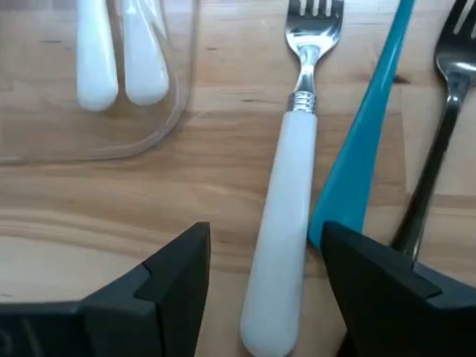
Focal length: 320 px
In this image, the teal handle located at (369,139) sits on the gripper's right.
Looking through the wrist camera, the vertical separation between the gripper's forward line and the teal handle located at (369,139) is 0.027 m up.
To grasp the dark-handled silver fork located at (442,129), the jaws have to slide right.
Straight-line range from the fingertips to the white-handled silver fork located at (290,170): 0.024 m.
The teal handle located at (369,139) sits 0.118 m from the camera.
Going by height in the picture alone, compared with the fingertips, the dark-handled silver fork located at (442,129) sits higher.
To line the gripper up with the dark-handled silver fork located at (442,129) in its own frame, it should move 0.064 m right and 0.031 m up.
